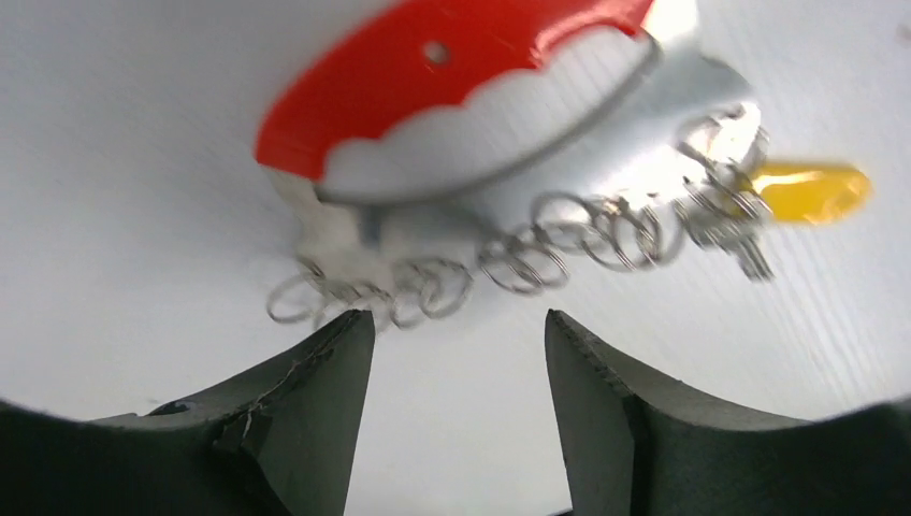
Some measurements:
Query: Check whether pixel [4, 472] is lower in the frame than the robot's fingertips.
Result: yes
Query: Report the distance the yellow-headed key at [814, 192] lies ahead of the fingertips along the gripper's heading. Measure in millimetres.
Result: 37
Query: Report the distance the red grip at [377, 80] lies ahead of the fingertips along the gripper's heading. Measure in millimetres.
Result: 32
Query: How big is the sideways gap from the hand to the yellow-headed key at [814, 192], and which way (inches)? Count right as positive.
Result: +4.8
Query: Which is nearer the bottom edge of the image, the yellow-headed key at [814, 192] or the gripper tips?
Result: the gripper tips
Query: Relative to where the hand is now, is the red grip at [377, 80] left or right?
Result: left
